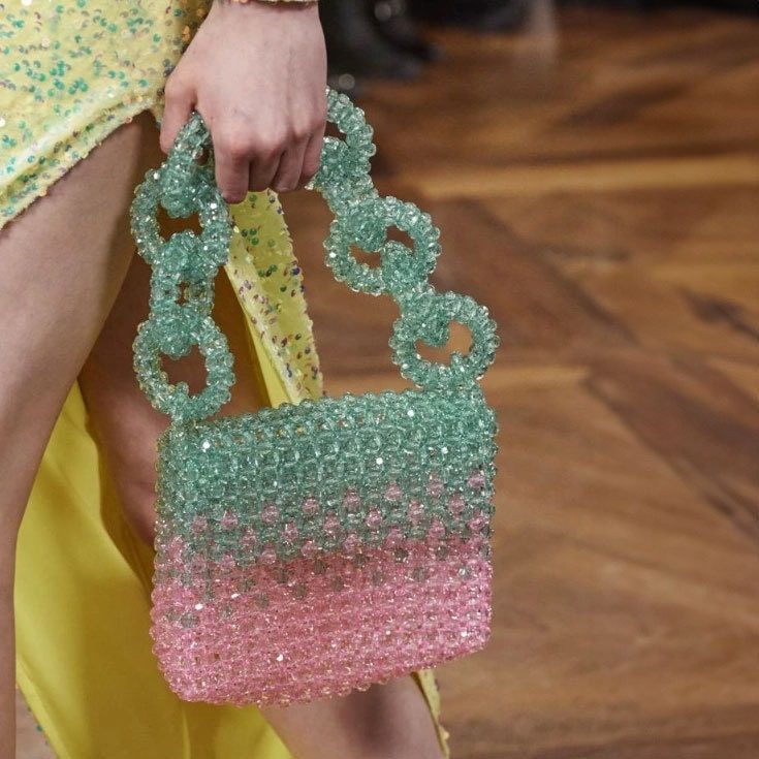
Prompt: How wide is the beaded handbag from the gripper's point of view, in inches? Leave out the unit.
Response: 7.2

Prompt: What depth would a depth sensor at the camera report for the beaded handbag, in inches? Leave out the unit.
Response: 46.5

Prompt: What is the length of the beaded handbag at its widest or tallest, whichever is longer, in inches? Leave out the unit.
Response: 13.0

